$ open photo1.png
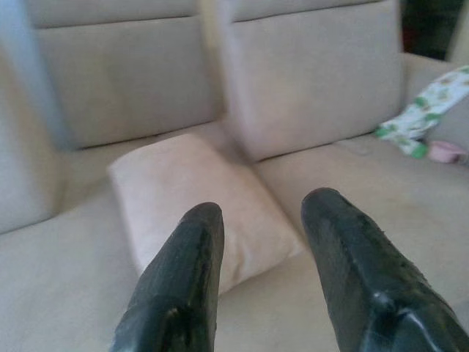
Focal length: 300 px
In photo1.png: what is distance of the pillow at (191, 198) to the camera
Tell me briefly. Roughly 0.588 meters.
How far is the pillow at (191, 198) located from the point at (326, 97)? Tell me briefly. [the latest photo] Best guess: 0.592 meters.
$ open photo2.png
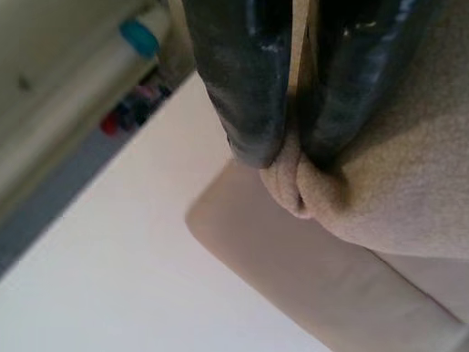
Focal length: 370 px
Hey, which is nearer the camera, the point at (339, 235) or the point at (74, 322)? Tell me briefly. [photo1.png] Looks like the point at (339, 235).
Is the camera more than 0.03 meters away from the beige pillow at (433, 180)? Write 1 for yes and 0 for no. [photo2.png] 1
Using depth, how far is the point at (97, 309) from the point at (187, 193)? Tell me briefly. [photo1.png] approx 0.271 meters
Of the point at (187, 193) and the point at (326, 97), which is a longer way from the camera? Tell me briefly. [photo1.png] The more distant is the point at (326, 97).
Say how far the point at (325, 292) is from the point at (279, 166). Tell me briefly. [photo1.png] It comes to 0.858 meters.
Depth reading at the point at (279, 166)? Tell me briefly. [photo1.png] That's 0.933 meters.
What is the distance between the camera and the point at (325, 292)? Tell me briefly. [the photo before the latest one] Its depth is about 0.085 meters.
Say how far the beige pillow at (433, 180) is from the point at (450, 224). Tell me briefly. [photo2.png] About 0.014 meters.
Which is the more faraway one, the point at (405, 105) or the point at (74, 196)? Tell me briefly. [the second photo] The point at (74, 196) is further away.
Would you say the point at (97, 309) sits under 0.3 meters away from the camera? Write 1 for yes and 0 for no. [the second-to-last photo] 0
